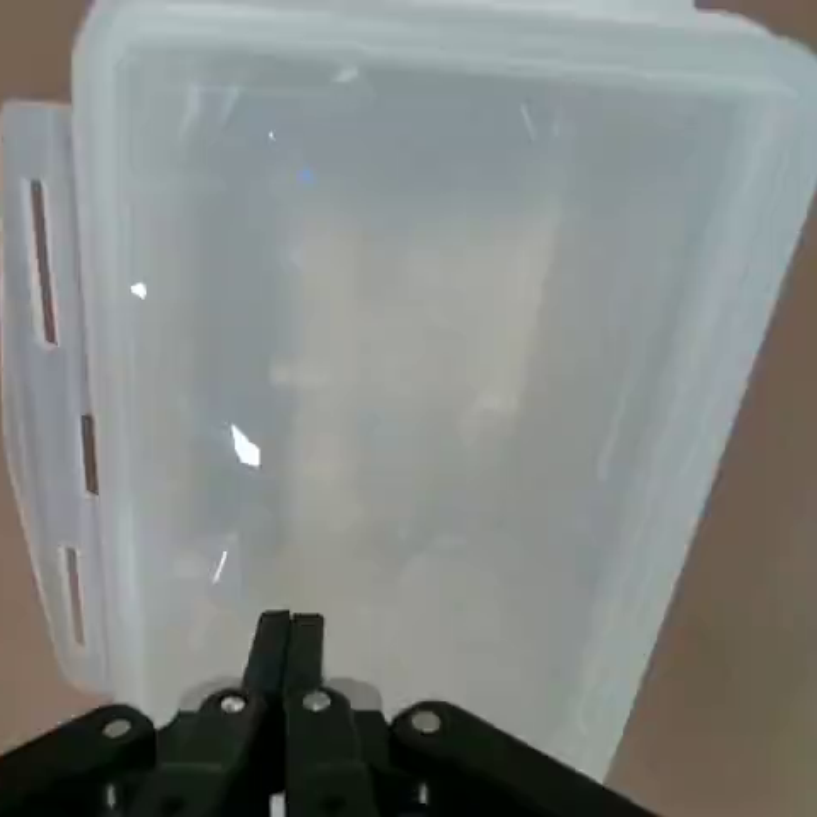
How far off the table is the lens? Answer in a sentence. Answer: The camera is 259 mm above the table.
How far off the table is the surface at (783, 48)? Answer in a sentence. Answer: The surface at (783, 48) is 0 mm above the table.
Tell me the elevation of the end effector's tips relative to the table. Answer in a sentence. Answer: The tool tip's height over the table is 139 mm.
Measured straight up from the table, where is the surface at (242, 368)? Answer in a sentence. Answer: Measured up from the table, the surface at (242, 368) is at 18 mm.
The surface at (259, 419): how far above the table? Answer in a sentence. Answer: Measured up from the table, the surface at (259, 419) is at 18 mm.
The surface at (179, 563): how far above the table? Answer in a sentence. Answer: The surface at (179, 563) is 20 mm above the table.
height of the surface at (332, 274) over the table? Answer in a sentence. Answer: Measured up from the table, the surface at (332, 274) is at 16 mm.
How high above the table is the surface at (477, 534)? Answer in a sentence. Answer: Measured up from the table, the surface at (477, 534) is at 16 mm.
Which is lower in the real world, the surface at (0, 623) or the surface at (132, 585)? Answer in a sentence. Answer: The one that's lower is the surface at (0, 623).
